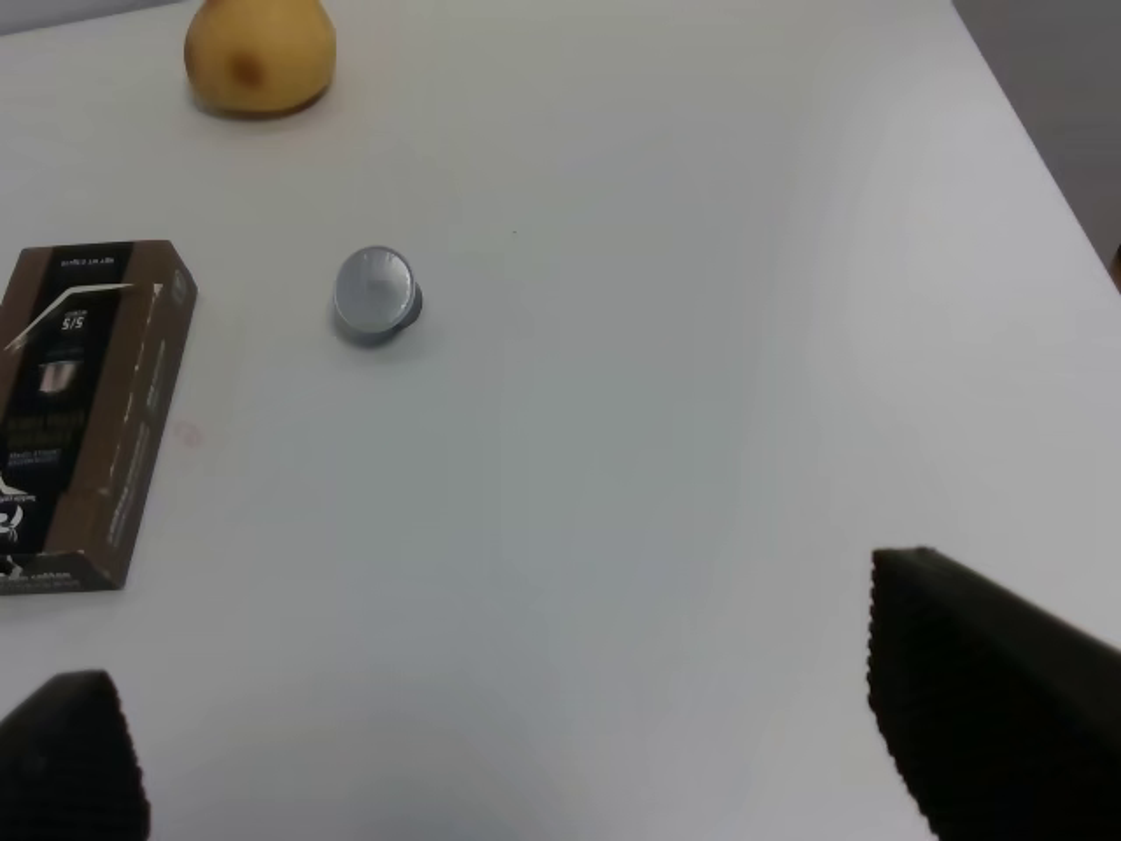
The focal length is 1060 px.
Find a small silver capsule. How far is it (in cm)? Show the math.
Location: (377, 291)
Endpoints: (333, 296), (421, 296)
Span in pixels = 421 - 333 = 88 px
Real span ~ 3.4 cm
Depth = focal length * real span / span in pixels = 1060 * 3.4 / 88 = 41.0 cm
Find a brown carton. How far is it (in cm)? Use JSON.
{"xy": [79, 412], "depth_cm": 39.0}
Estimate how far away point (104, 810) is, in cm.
10.8
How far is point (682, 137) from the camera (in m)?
0.51
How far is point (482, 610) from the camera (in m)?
0.36
